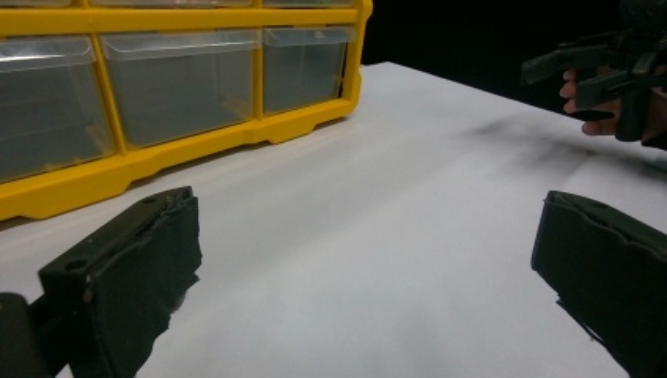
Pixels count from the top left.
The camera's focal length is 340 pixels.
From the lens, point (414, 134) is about 0.400 m away.
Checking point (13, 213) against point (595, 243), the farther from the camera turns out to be point (13, 213).
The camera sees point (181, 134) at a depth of 0.277 m.
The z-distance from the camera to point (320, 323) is 0.179 m.
